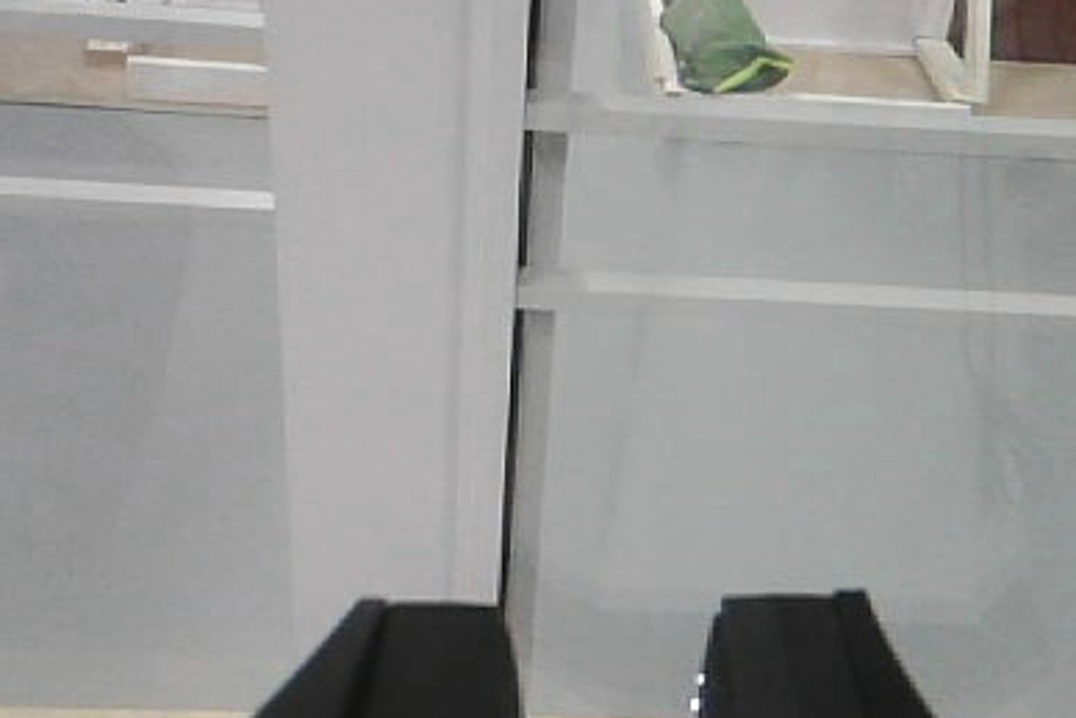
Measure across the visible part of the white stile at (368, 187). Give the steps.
Actual span ≈ 7.4 cm
Endpoints: (273, 187), (517, 187)
Span in the image = 517 - 273 = 244 px
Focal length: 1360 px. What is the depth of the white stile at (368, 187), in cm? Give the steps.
Depth = focal length * actual span / span in the image = 1360 * 7.4 / 244 = 41.2 cm
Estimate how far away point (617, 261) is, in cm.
49.6
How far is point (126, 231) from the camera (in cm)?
50.4
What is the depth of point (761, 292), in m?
0.505
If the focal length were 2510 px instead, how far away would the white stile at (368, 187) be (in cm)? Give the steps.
Depth = focal length * actual span / span in the image = 2510 * 7.4 / 244 = 76.1 cm
